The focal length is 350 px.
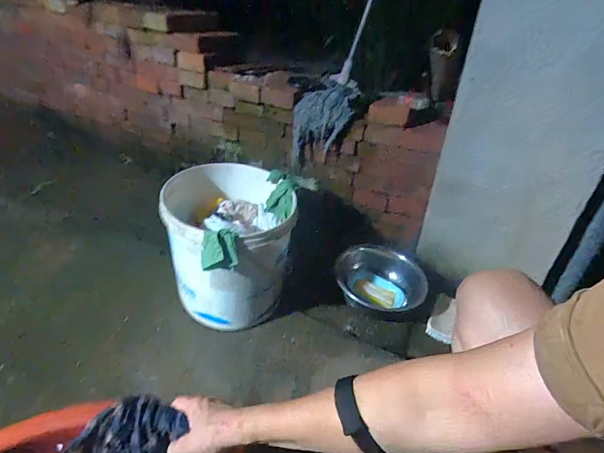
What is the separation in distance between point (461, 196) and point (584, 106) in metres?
0.268

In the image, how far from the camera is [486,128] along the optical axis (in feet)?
2.392

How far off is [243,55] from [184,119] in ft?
0.875

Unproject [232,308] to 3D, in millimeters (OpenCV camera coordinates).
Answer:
(-138, 162, 693)

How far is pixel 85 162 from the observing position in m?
1.291

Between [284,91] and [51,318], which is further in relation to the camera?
[284,91]

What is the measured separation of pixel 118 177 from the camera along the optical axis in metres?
1.328

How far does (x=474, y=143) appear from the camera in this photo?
0.751 metres

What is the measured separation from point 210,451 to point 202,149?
3.106ft

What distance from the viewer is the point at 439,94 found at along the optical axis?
763 mm

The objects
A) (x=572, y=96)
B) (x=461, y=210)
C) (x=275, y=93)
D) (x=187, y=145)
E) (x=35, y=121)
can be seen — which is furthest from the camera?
(x=35, y=121)

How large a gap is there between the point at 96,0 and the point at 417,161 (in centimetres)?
104.4

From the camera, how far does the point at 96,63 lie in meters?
1.087

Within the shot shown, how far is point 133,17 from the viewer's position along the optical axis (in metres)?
0.985

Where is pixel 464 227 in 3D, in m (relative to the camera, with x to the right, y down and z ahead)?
(0.388, 0.002, 0.835)

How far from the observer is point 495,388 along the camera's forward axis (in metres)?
0.287

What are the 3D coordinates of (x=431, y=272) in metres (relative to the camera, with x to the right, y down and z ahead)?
(0.342, 0.121, 0.924)

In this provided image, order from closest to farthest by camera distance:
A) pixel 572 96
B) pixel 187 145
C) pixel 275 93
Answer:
1. pixel 572 96
2. pixel 275 93
3. pixel 187 145

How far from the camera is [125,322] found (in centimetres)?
73.3

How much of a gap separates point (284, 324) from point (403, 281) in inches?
12.59

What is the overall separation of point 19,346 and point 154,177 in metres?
0.763

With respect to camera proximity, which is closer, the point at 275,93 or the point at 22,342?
the point at 22,342

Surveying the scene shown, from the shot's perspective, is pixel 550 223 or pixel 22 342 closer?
pixel 22 342
